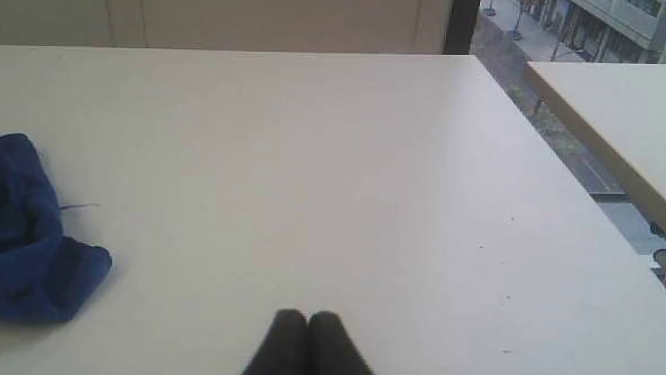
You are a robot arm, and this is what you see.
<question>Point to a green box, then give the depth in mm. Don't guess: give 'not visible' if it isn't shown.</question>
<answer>not visible</answer>
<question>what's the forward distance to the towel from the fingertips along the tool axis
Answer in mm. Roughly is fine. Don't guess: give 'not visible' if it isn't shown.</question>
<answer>235</answer>
